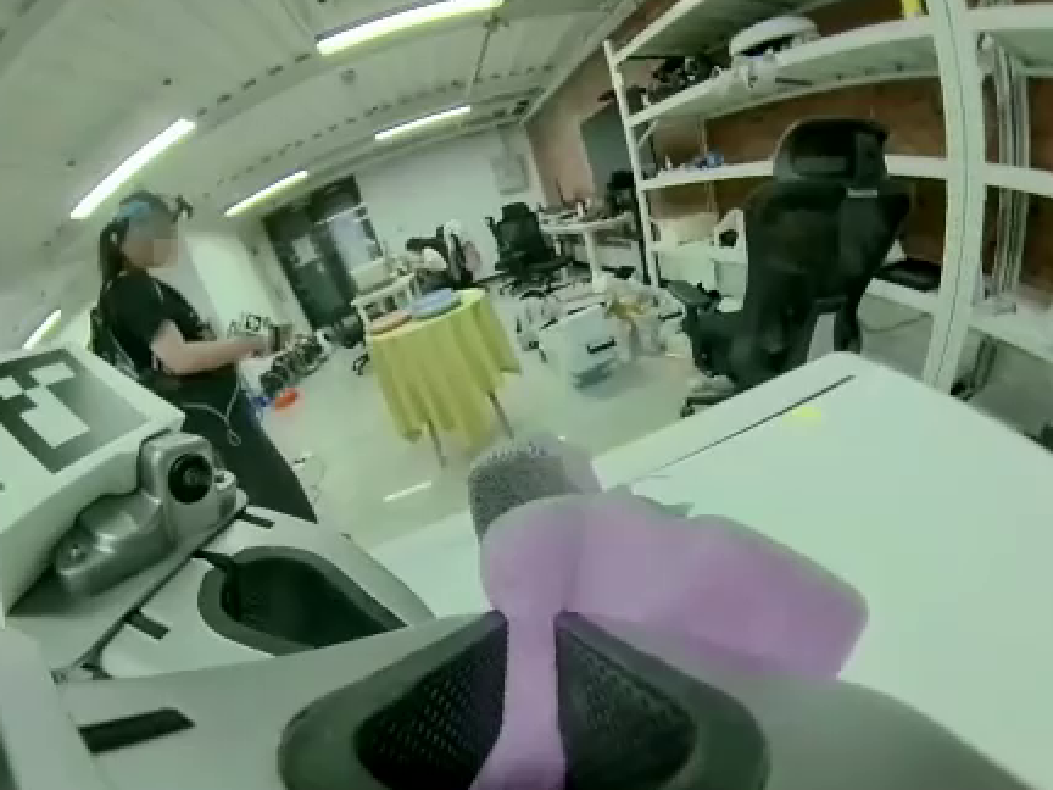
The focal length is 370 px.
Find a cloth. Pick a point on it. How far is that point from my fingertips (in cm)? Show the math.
Where the fingertips would meet: pixel (509, 604), depth ≈ 10.7 cm
Cloth: pixel (439, 369), depth ≈ 151.6 cm
Forward = object depth - fingertip depth = 151.6 - 10.7 = 140.9 cm
Right of the fingertips ≈ -38.2 cm
Down from the fingertips ≈ -31.6 cm
Total distance = √(forward² + right² + down²) = √(140.9² + (-38.2)² + (-31.6)²) = 149.4 cm
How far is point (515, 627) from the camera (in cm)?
9.5
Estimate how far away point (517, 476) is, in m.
0.121
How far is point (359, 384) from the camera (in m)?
3.569
